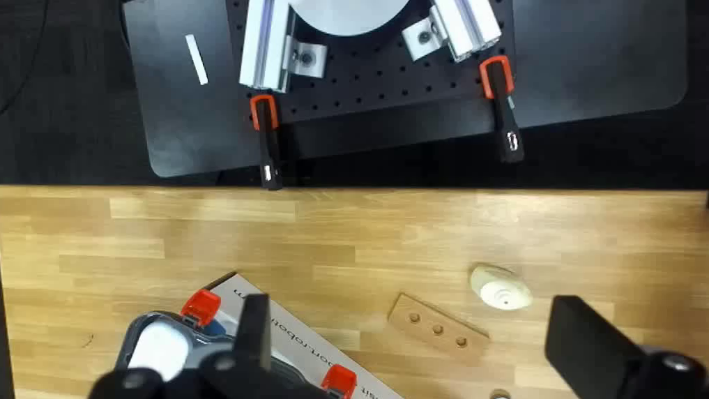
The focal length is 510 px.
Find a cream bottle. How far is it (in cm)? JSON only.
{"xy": [500, 287], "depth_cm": 52.2}
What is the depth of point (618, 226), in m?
0.558
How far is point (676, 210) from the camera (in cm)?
54.2
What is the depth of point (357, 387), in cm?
60.0
